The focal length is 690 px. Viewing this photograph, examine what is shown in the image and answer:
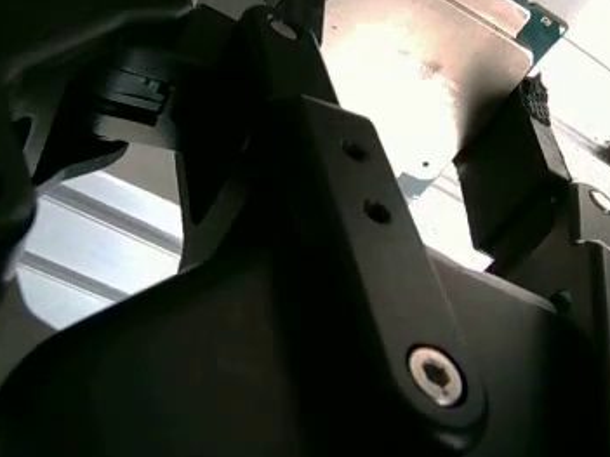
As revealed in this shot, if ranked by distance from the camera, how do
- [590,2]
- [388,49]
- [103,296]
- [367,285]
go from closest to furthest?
[367,285] < [388,49] < [590,2] < [103,296]

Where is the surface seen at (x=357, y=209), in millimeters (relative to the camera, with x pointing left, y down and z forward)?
(-7, -2, 85)

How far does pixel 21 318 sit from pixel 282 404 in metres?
0.029

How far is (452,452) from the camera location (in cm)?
6.6

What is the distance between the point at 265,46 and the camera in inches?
4.44

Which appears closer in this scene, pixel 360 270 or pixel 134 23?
pixel 360 270

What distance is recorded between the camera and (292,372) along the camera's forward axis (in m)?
0.074

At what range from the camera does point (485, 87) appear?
158 millimetres

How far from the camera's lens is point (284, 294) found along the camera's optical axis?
81mm

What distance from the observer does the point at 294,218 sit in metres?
0.088

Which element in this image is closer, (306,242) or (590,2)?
(306,242)

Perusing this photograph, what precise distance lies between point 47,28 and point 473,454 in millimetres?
76

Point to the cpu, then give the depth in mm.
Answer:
[430, 28], 149 mm

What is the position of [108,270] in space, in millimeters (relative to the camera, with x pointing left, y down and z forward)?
(76, 16, 274)

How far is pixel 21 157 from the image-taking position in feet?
0.250

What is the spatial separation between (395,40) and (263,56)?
0.161ft

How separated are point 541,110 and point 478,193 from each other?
24mm

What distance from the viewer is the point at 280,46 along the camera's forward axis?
0.378 feet
